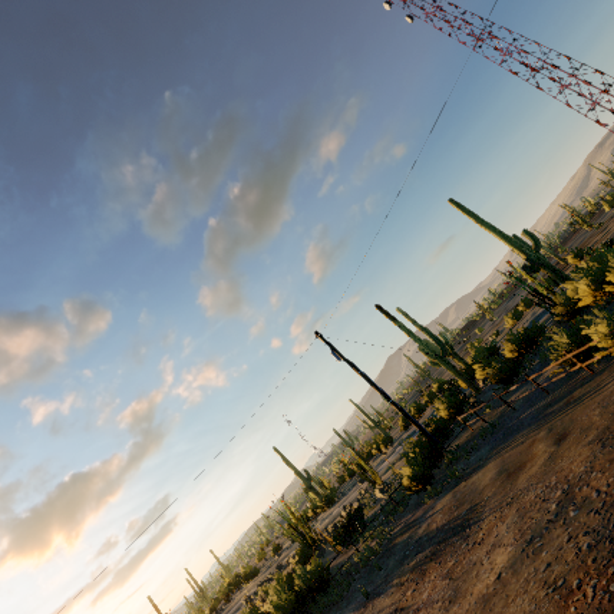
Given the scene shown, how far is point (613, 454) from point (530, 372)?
620 inches

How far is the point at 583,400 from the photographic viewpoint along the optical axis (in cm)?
1411

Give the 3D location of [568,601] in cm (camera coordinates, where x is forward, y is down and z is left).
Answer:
(649, 389, -340)

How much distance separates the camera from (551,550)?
8.05 meters

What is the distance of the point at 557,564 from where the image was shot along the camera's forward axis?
750 centimetres

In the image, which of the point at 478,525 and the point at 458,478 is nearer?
the point at 478,525

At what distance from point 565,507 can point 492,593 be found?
210cm

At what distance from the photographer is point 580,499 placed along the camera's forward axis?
28.8 feet

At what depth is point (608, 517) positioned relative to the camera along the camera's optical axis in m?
7.53

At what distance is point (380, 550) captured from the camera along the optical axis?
60.2 ft

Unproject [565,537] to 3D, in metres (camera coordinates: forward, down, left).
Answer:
(8.03, 3.76, -4.16)

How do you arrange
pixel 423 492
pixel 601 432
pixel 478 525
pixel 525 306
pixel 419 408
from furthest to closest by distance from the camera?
pixel 525 306 > pixel 419 408 > pixel 423 492 > pixel 478 525 > pixel 601 432

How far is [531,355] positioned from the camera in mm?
27844

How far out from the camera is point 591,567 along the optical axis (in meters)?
6.74

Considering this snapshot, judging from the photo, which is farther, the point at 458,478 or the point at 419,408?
the point at 419,408

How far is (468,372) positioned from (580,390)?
25.4 m

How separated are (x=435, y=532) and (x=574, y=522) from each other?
740 centimetres

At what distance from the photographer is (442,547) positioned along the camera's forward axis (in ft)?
43.0

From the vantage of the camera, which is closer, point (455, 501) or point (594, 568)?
point (594, 568)

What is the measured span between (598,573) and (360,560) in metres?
15.5

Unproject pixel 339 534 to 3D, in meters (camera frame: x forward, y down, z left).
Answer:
(25.08, 12.21, -1.57)

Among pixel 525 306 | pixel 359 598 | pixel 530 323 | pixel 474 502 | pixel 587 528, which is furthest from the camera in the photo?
pixel 525 306

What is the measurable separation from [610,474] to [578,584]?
105 inches
